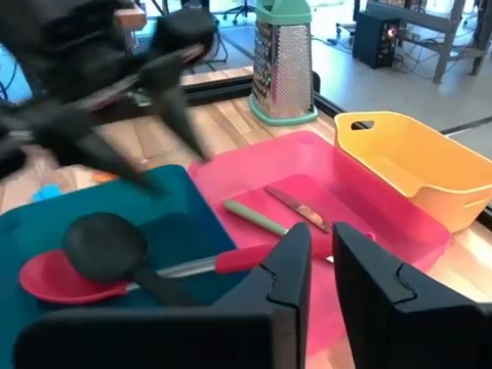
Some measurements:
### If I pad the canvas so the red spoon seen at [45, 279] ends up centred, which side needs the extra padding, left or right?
left

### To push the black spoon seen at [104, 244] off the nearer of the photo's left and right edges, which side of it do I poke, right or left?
right

